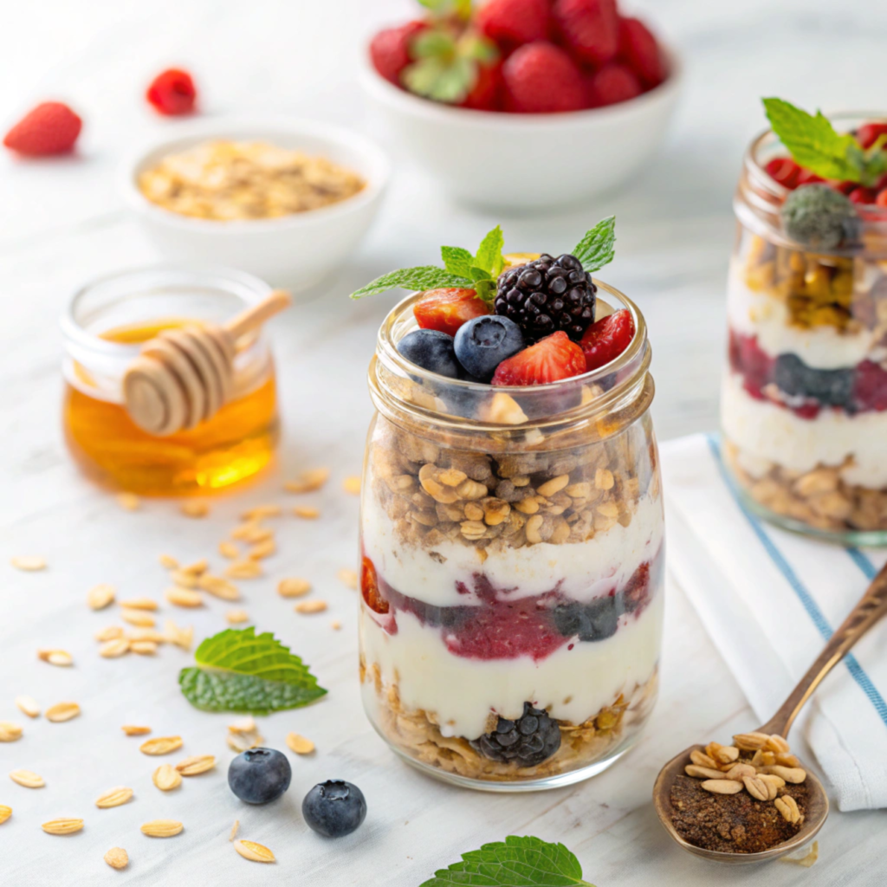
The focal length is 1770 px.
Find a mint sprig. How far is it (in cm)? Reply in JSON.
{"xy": [248, 675], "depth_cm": 48.9}
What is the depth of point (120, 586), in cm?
52.4
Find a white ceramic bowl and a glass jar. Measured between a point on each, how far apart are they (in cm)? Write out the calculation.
White ceramic bowl: at (526, 143), depth ≈ 67.4 cm
Glass jar: at (512, 566), depth ≈ 41.6 cm
Difference across the image ≈ 14.4 cm
Depth difference = 67.4 - 41.6 = 25.8 cm
Straight-line distance = √(difference across the image² + depth difference²) = √(14.4² + 25.8²) = 29.5 cm
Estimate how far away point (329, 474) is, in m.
0.574
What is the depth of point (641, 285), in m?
0.675
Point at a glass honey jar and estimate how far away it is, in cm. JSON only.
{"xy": [114, 349], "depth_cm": 54.8}
